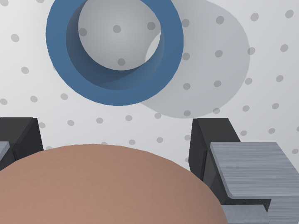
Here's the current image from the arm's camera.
I'd like to know which is nearer the camera: the point at [248, 137] or the point at [186, 32].

point at [186, 32]

I need to know: is the point at [111, 39] over 20 centimeters from the camera? True or false?

True.

i need the depth for the point at [79, 74]
Measure in centimetres.

22.8

